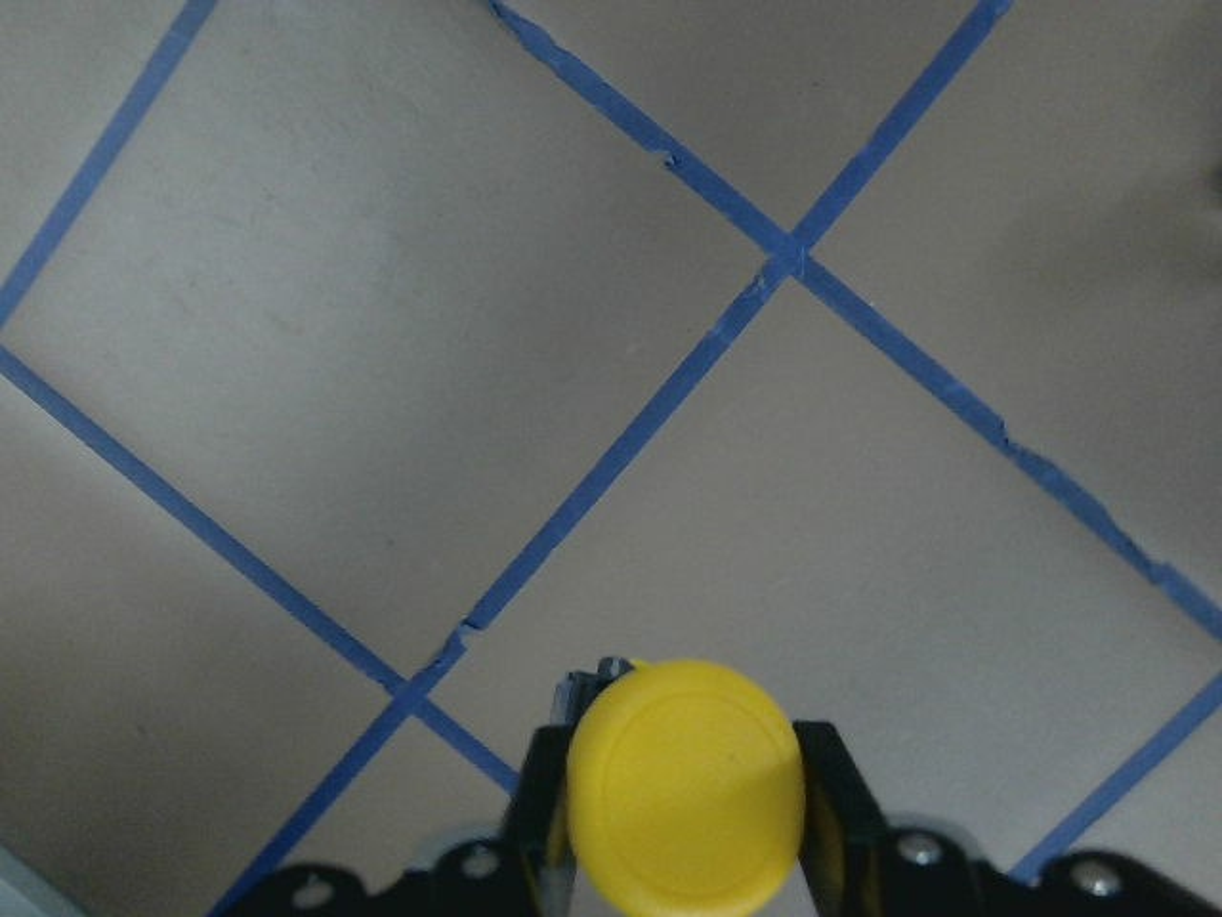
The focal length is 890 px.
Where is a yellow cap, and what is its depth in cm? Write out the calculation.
Pixel: (684, 759)
Edge pixels: (568, 789), (802, 789)
Span in the image = 802 − 568 = 234 px
Real span ≈ 3.8 cm
Distance from the camera = focal length × real span / span in the image = 890 × 3.8 / 234 = 14.5 cm
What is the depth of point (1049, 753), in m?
0.361
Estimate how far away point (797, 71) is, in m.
0.330
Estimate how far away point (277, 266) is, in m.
0.361
